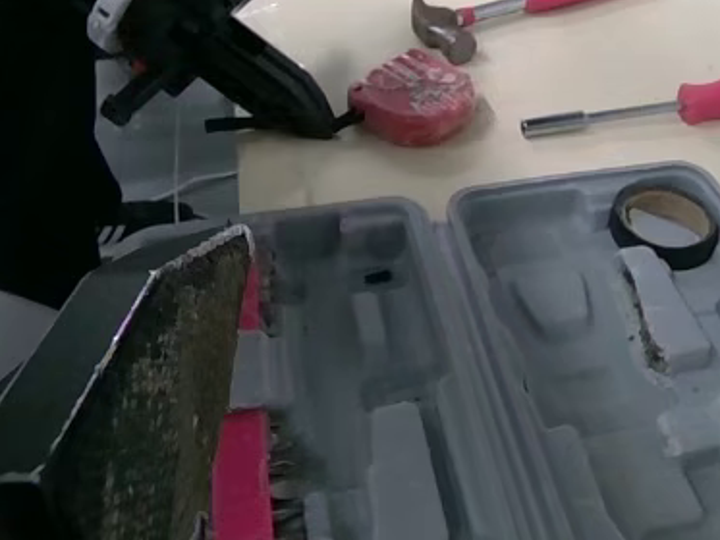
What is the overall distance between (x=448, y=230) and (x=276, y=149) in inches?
4.40

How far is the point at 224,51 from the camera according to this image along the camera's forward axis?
35.9 cm

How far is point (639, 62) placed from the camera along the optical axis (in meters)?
0.41

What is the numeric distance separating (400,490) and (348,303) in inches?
3.32

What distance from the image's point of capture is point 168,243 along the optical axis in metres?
0.09

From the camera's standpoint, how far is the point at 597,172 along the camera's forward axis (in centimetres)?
31.5

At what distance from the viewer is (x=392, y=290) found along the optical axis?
0.974 feet

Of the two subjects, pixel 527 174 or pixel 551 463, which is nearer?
pixel 551 463

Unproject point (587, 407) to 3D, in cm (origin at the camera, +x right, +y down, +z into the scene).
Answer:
(7.6, 4.6, 25.2)

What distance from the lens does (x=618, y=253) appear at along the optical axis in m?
0.29

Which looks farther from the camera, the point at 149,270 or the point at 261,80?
the point at 261,80

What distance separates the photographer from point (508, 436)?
0.779 ft

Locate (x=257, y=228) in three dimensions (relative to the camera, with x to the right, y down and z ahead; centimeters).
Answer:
(-4.1, -1.7, 31.0)

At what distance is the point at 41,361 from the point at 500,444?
0.19 m

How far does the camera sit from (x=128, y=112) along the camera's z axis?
14.86 inches

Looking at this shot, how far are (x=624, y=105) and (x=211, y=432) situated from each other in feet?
1.15

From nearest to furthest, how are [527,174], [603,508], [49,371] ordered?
[49,371] < [603,508] < [527,174]

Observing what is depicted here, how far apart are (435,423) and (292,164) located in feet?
0.54

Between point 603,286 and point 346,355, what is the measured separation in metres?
0.10

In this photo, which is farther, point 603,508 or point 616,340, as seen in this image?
point 616,340

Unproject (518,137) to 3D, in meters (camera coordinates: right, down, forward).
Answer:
(0.079, -0.066, 0.370)

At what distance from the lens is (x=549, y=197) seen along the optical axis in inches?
12.38

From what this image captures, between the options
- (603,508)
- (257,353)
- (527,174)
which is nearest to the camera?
(603,508)
